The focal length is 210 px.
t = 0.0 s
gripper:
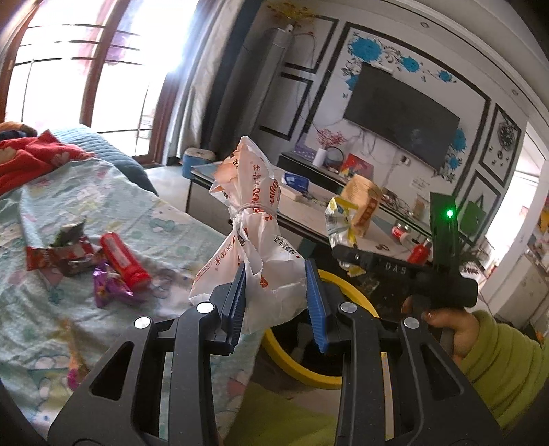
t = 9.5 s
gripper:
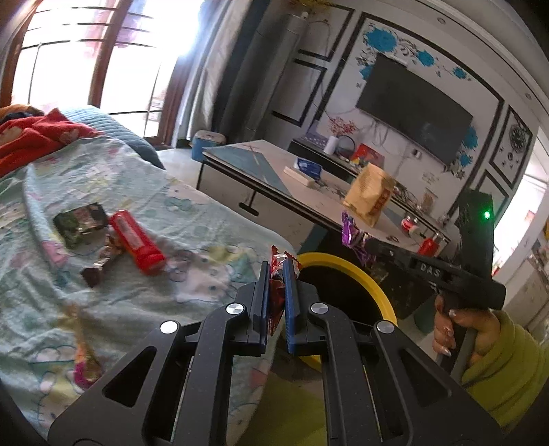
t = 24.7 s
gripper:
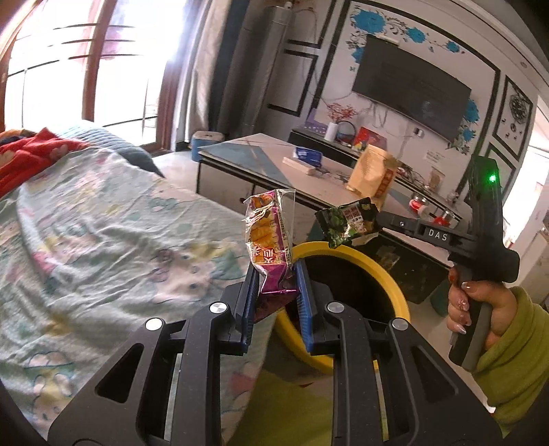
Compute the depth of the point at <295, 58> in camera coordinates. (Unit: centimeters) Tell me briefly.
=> I'd estimate 193.4 centimetres.
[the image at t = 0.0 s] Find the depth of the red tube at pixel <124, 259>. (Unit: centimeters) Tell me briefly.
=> Roughly 20.3 centimetres.
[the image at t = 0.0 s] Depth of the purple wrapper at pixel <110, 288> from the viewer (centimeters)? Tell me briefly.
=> Looks like 16.0 centimetres.
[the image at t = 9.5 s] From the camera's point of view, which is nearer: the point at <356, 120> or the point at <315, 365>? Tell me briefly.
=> The point at <315, 365> is closer to the camera.
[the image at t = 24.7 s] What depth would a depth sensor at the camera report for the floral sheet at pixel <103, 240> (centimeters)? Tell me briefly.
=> The camera is 20.2 centimetres from the floral sheet at pixel <103, 240>.
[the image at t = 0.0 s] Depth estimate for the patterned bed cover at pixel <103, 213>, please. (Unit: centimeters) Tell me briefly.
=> The patterned bed cover at pixel <103, 213> sits about 27.9 centimetres away.
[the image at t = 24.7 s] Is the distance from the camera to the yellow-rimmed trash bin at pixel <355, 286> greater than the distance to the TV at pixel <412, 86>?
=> nope
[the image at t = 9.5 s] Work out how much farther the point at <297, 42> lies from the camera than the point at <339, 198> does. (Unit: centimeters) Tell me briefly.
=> About 63.2 centimetres further away.
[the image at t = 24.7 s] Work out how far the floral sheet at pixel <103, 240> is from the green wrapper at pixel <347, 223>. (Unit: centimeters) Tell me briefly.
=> They're about 31.1 centimetres apart.
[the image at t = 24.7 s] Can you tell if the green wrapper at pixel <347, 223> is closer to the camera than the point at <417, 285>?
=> yep
